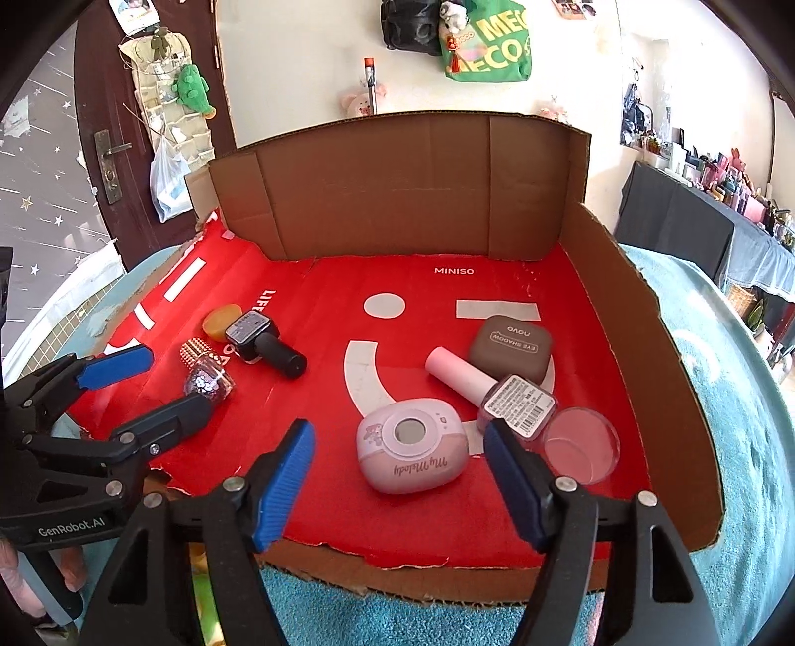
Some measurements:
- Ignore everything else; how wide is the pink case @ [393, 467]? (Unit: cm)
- Probably around 4.9 cm.
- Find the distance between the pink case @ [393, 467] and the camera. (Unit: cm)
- The camera is 12.2 cm from the pink case @ [393, 467].
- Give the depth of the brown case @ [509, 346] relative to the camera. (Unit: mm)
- The depth is 169 mm.
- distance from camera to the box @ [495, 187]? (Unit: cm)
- Close to 21.9 cm.
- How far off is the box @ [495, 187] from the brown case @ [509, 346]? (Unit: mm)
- I'd say 142 mm.
